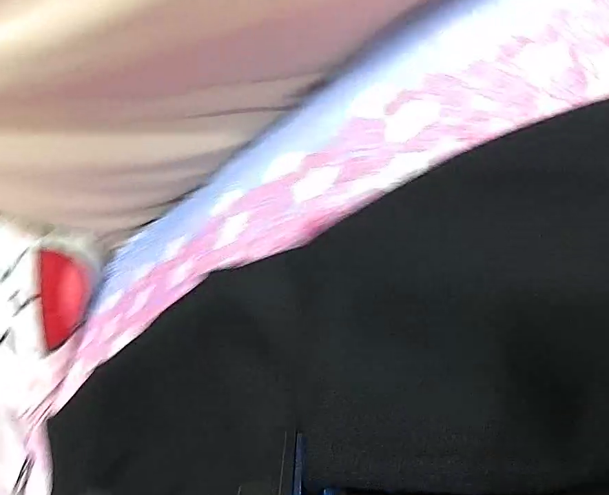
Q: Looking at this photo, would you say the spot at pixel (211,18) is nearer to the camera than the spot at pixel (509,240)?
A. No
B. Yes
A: A
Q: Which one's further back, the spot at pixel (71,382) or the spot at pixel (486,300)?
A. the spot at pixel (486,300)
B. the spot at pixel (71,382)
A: B
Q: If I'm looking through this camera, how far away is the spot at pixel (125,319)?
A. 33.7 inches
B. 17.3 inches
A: B
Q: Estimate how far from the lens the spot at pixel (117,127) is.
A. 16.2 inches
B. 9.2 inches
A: A
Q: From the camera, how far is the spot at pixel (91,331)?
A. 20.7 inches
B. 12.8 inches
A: A
